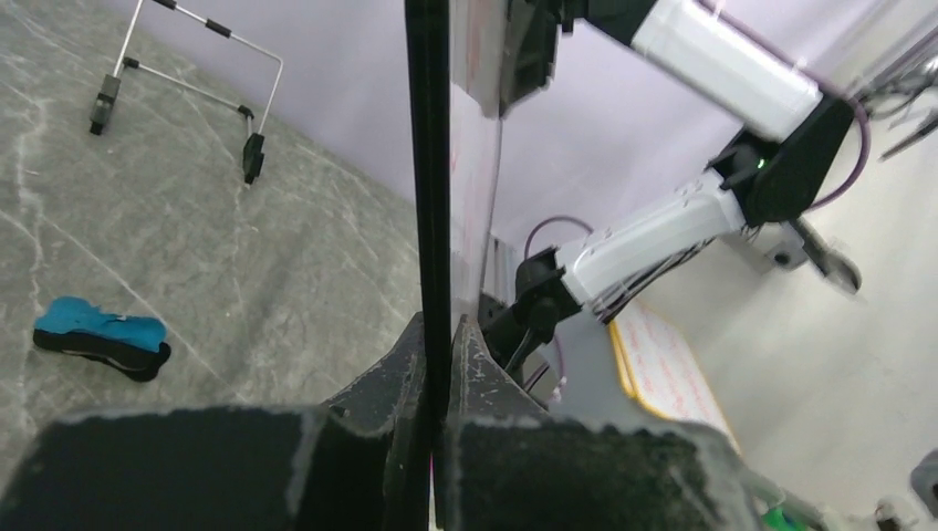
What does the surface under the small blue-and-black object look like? It is a grey surface that looks like stone or marble.
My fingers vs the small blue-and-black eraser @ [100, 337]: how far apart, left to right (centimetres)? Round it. left 25 cm
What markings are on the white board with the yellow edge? It has rows of faint red or pink markings that look like writing.
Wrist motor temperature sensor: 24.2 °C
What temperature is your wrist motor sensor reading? My wrist motor temperature sensor reads 24.2 °C.
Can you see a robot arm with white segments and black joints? Yes, there is a robot arm with white segments and black joints on the right.
